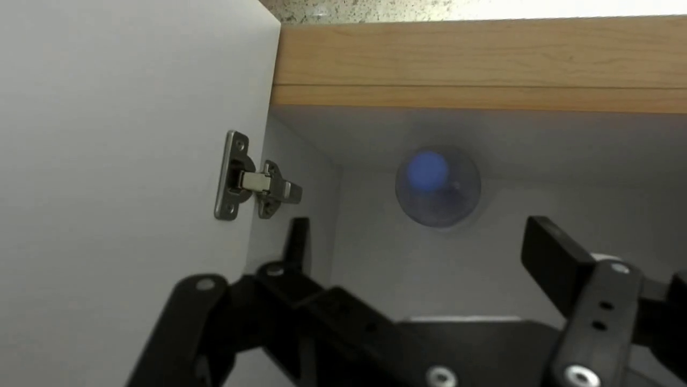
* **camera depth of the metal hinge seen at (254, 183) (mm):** 291
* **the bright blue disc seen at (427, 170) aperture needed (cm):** 3
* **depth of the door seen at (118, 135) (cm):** 19
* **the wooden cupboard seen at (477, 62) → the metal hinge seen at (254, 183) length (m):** 0.18
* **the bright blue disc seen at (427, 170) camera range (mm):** 297
